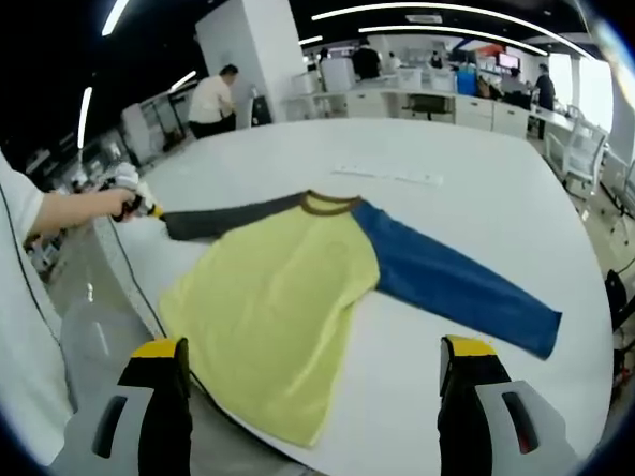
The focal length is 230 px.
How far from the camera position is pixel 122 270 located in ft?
1.55

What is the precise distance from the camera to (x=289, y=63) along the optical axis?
2.51 metres

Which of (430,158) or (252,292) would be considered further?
(430,158)

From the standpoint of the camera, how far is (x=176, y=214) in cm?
59.0

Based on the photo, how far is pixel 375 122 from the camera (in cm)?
93.0

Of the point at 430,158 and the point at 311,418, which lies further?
the point at 430,158

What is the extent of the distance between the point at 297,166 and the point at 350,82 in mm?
2113

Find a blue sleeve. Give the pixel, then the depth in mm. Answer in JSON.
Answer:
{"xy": [457, 299], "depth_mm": 261}

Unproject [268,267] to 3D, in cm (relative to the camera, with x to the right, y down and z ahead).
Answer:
(-8.3, 5.0, 38.0)

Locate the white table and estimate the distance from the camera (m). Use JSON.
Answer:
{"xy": [478, 198], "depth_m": 0.409}

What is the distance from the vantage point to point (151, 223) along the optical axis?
2.110 feet

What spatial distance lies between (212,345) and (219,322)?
4.1 centimetres

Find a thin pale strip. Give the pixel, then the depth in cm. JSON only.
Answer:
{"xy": [387, 177], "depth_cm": 53.5}

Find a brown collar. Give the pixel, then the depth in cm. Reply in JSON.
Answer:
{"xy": [324, 205], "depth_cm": 48.3}

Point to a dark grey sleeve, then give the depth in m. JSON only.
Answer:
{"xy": [225, 216], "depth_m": 0.541}

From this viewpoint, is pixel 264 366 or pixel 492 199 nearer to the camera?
pixel 264 366

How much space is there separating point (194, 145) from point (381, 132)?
1534mm

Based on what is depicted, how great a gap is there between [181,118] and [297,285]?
6445 millimetres

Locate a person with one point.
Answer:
(212,99)

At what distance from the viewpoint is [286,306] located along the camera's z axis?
31.6 centimetres

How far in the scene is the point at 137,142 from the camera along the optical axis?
4.00 meters

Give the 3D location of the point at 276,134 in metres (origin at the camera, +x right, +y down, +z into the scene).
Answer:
(-0.210, -0.533, 1.073)

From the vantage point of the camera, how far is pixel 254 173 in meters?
0.72
